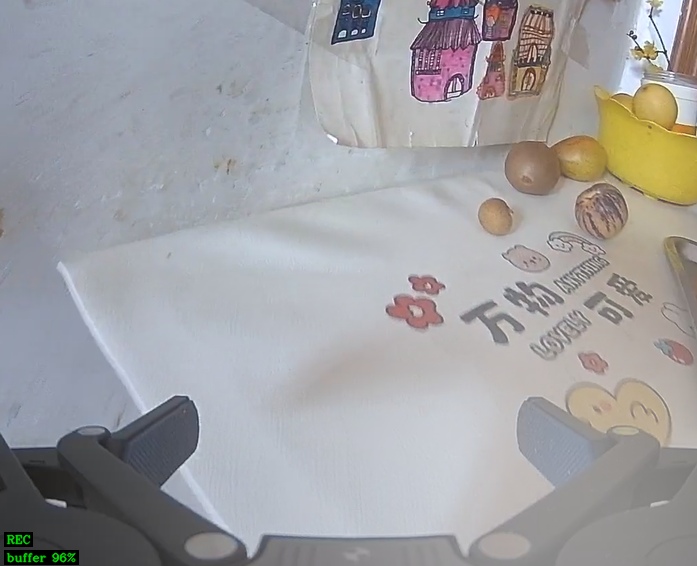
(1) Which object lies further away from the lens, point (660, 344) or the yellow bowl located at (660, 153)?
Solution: the yellow bowl located at (660, 153)
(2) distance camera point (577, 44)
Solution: ~51.5 centimetres
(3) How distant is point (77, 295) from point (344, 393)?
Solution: ~14.5 centimetres
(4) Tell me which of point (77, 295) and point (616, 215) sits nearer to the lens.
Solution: point (77, 295)
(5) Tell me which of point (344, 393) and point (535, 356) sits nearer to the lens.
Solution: point (344, 393)
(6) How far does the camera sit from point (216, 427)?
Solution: ~18.7 centimetres
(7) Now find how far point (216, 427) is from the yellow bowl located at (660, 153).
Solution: ~55.6 centimetres
